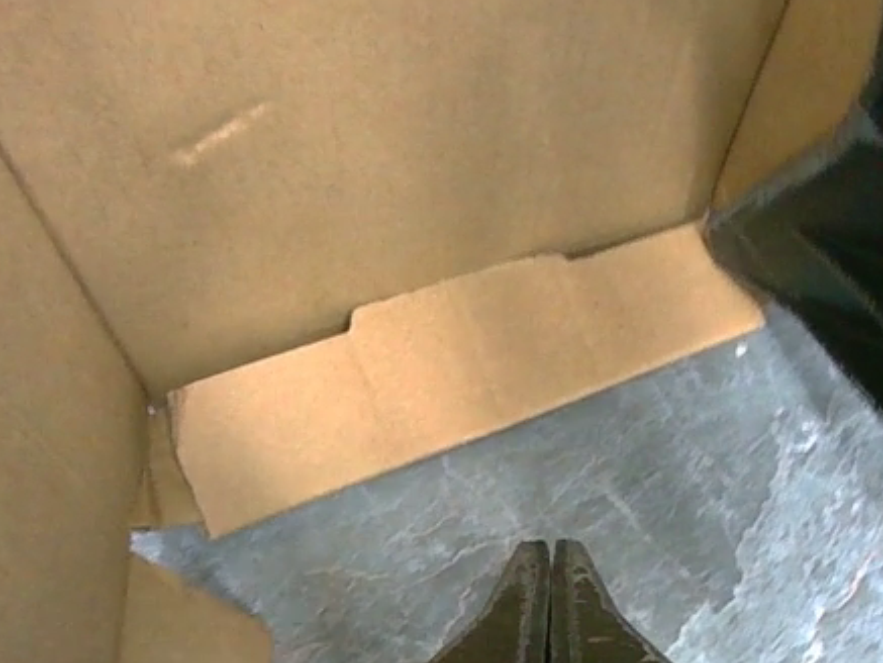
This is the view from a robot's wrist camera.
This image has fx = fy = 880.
(1) Going by the image alone, is the cardboard at (x=463, y=356) on the right or the left of the box at (x=283, y=205)?
A. right
B. left
Solution: A.
(2) For grasp planning: is the width of the cardboard at (x=463, y=356) more than 20 millimeters?
A. No
B. Yes
Solution: B.
(3) If someone slid the box at (x=283, y=205) over to the cardboard at (x=463, y=356), would it travel up or down in the frame?
A. up
B. down
Solution: B.
